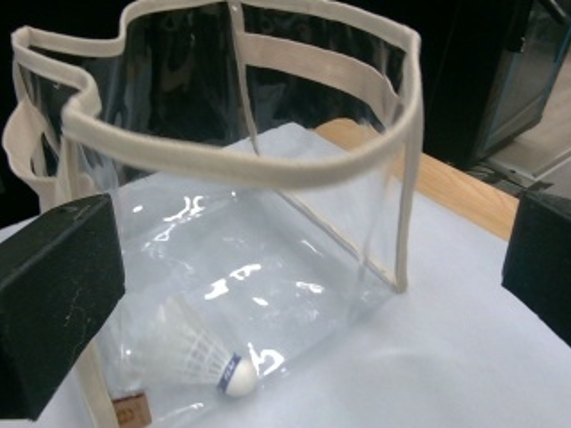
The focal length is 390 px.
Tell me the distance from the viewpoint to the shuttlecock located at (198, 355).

9.9 inches

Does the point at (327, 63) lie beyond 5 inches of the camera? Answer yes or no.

yes

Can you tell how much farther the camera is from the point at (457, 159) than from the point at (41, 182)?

54.7 inches

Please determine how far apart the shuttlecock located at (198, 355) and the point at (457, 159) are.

61.5 inches

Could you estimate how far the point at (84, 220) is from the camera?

3.0 inches

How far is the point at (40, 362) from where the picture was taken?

2.4 inches

